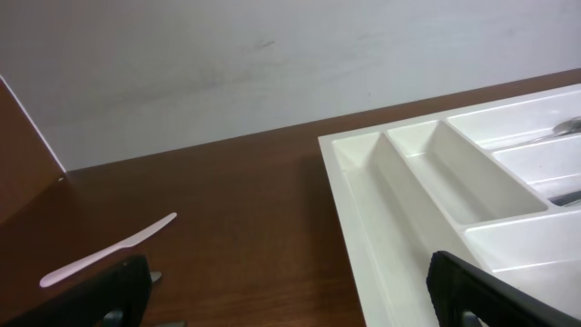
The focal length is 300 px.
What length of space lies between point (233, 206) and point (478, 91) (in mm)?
518

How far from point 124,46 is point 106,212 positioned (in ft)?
0.999

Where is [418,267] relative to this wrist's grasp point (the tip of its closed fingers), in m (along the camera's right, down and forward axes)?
(0.119, 0.063, 0.178)

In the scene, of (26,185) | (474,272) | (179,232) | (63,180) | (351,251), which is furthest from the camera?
(63,180)

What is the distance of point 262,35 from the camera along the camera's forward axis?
537 mm

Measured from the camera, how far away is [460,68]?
567mm

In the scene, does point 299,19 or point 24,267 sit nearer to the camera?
point 24,267

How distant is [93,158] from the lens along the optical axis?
65.3 centimetres

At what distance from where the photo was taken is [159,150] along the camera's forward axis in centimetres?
64.5

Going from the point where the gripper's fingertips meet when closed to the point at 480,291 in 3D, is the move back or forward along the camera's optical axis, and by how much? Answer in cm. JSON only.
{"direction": "back", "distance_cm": 2.5}

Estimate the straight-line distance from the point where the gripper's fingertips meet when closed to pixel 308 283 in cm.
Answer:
20.7

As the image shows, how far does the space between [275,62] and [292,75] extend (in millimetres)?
41

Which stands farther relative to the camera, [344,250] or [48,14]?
[48,14]

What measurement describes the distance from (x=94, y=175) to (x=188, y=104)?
0.256 metres

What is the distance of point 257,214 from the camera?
0.392m

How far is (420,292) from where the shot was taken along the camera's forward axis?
0.252 meters

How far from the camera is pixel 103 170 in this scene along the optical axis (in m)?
0.635

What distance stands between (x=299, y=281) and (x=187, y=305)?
11.4cm

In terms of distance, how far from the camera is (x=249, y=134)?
2.050 ft

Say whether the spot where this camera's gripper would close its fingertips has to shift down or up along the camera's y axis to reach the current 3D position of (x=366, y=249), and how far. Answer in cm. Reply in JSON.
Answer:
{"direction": "down", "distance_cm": 3.5}

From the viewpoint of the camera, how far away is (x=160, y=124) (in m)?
0.617

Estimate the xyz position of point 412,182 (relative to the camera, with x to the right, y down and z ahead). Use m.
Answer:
(0.130, 0.019, 0.317)

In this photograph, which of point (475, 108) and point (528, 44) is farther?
point (528, 44)

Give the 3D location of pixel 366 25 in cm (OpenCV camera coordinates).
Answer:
(13.4, -25.0, 53.0)

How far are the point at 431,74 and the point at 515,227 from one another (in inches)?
16.23

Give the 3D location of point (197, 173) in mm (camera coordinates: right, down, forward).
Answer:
(-168, 17, 524)

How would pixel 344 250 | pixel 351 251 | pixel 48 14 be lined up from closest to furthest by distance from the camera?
pixel 351 251 < pixel 344 250 < pixel 48 14
